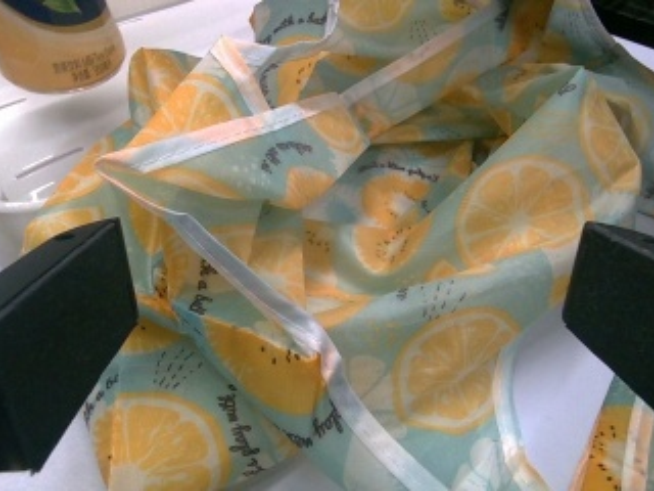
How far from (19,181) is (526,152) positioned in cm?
23.3

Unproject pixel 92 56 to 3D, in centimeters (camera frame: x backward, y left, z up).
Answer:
(-21.1, 11.3, 9.1)

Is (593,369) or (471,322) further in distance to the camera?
(593,369)

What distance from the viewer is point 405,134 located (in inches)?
8.39

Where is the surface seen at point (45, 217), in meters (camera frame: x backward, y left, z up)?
(-0.147, 0.095, 0.009)

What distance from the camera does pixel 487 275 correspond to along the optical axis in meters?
0.15

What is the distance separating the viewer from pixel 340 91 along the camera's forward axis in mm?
182

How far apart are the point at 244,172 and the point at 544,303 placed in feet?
0.37

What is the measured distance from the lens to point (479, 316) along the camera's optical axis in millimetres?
149

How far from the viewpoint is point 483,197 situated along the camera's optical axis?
0.549 ft

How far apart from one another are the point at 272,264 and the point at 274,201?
2.1 centimetres

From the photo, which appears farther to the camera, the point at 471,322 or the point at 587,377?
the point at 587,377

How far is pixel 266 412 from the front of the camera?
0.415 ft

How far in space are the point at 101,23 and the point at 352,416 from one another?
0.684 feet

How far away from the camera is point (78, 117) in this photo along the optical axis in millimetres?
255

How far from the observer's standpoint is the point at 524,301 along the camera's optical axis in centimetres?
15.4

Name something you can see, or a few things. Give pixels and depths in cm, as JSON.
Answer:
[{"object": "bag", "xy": [377, 236], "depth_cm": 20.1}]

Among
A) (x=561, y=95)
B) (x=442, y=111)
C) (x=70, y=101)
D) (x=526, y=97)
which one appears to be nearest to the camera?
(x=561, y=95)
